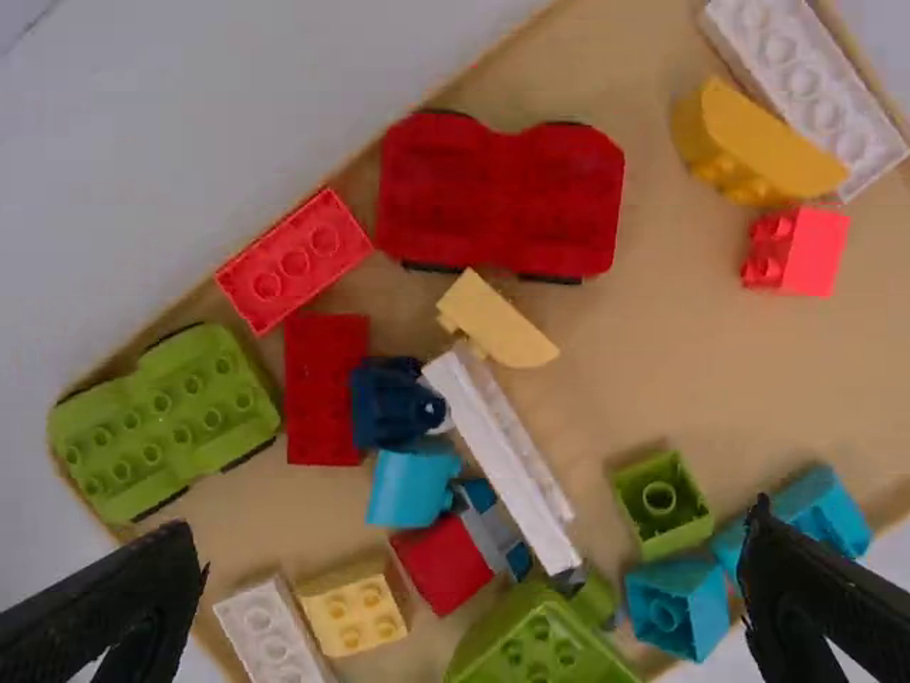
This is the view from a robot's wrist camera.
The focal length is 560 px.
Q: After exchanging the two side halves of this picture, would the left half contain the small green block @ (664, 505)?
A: yes
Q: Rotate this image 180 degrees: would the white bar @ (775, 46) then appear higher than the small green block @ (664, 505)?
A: no
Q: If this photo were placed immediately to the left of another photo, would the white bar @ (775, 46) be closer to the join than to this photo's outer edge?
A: yes
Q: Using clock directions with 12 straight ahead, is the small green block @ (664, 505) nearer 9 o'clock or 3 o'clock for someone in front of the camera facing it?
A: 9 o'clock
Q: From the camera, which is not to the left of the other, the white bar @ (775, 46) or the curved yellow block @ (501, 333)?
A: the white bar
